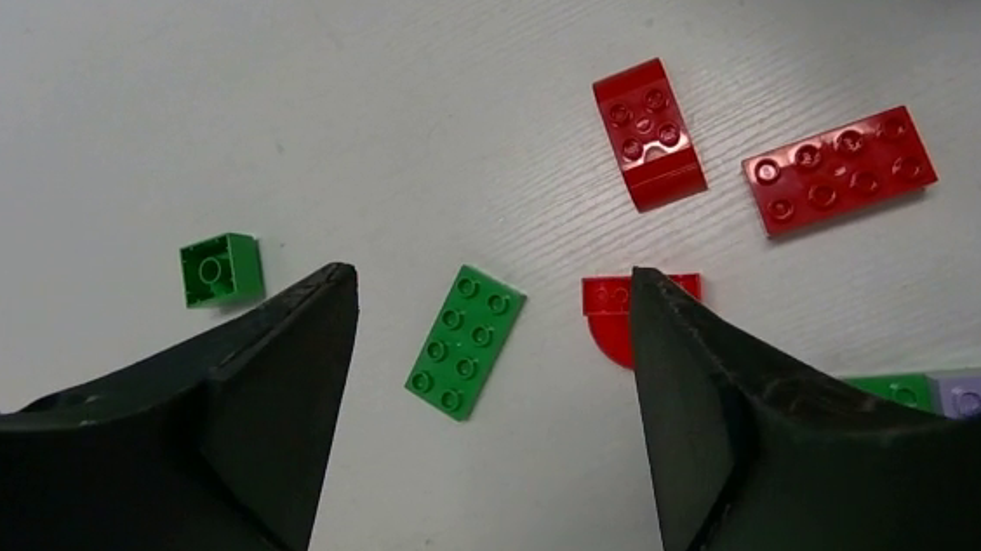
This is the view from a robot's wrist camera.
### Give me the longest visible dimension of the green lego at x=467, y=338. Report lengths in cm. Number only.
6.2

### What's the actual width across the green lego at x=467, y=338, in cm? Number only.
3.3

